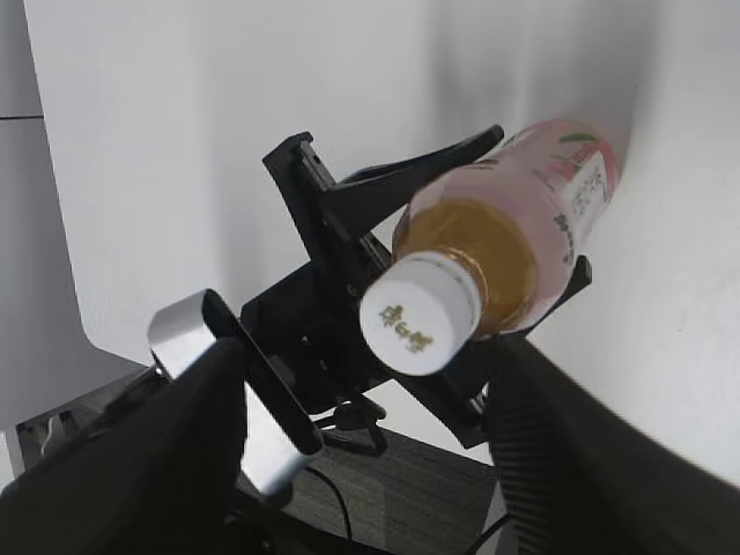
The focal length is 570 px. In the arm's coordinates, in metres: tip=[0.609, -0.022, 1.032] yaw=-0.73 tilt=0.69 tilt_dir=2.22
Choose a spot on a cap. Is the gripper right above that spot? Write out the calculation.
Cap: pixel (417, 315)
Spot straight below the gripper: (402, 353)
Gap right in the image ≈ 0.003 m
Gap up in the image ≈ 0.010 m
Image right, in the arm's axes = (cos(yaw), sin(yaw)) = (cos(-0.73), sin(-0.73)) = (0.745, -0.667)
Image up, in the arm's axes = (-sin(yaw), cos(yaw)) = (0.667, 0.745)
Move = gap right * image right + gap up * image up = 0.003 * (0.745, -0.667) + 0.010 * (0.667, 0.745) = (0.009, 0.005) m
Goal = tip + move = (0.609, -0.022) + (0.009, 0.005) = (0.618, -0.017) m
Length of the move = sqrt(0.009^2 + 0.005^2) = 0.010 m
Lined up (within 0.02 m)? 0.010 < 0.02, so yes
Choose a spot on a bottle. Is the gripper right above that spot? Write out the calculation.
Bottle: pixel (522, 226)
Spot straight below the gripper: (402, 353)
Gap right in the image ≈ 0.007 m
Gap up in the image ≈ 0.022 m
Image right, in the arm's axes = (cos(yaw), sin(yaw)) = (cos(-0.73), sin(-0.73)) = (0.745, -0.667)
Image up, in the arm's axes = (-sin(yaw), cos(yaw)) = (0.667, 0.745)
Move = gap right * image right + gap up * image up = 0.007 * (0.745, -0.667) + 0.022 * (0.667, 0.745) = (0.020, 0.012) m
Goal = tip + move = (0.609, -0.022) + (0.020, 0.012) = (0.629, -0.010) m
Length of the move = sqrt(0.020^2 + 0.012^2) = 0.023 m
Lined up (within 0.02 m)? 0.023 >= 0.02, so no
